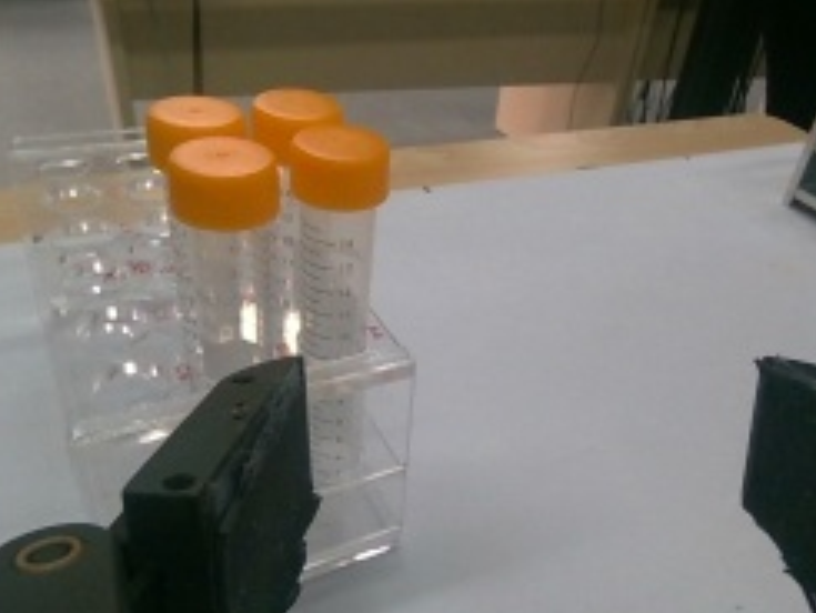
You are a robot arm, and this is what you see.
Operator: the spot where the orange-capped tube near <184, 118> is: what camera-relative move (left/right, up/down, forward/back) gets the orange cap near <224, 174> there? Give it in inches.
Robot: left: 0.6, up: 0.7, forward: 0.7
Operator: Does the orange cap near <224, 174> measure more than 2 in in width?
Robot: no
